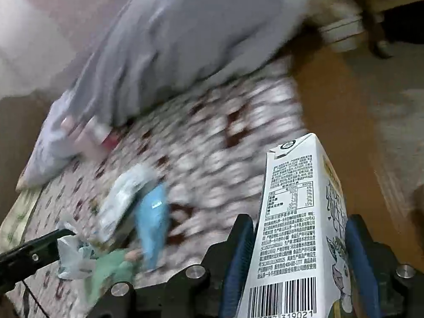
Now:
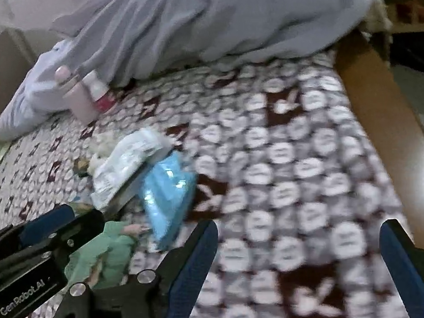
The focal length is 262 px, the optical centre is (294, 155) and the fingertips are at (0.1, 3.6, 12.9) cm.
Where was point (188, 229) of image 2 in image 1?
[166, 252]
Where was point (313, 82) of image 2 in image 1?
[261, 97]
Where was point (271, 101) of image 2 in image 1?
[230, 122]
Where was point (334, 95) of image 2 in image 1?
[281, 106]
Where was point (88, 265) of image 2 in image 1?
[99, 287]
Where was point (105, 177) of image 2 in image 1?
[107, 213]
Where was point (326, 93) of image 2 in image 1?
[273, 106]
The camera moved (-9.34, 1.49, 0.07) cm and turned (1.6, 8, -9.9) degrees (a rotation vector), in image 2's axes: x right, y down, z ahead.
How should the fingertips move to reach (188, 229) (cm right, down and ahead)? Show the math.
In image 1: (166, 252)
Lens distortion: too large to triangulate
Depth by eye ≈ 22.8 cm
Right of the camera ≈ -10.1 cm
Down from the camera ≈ 7.1 cm
From the fingertips = (right, down, depth) − fingertips = (-10.1, 7.1, 22.8) − (0.1, 3.6, 12.9) = (-10.2, 3.5, 9.9) cm
Would closing now pinch that exact spot? no
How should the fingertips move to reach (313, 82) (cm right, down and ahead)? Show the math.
In image 1: (261, 97)
Lens distortion: small
Without the rotation = (261, 97) rotated by (-1.6, -8, 9.9) degrees = (234, 95)
Shift in x = 234 − 313 = -79 px
Pixels from centre = 234 − 294 = -60 px
Depth = (focal length × move right − pixels from centre × move ahead) / shift = (262 × (-9.34) − (-60) × 0.07) / (-79) = (-2447.08 − (-4.2)) / (-79) = -2442.88 / (-79) = 30.9 cm
Right of the camera ≈ 2.2 cm
Down from the camera ≈ -8.8 cm
From the fingertips = (right, down, depth) − fingertips = (2.2, -8.8, 30.9) − (0.1, 3.6, 12.9) = (2.1, -12.4, 18.0) cm
Would closing now pinch that exact spot? no
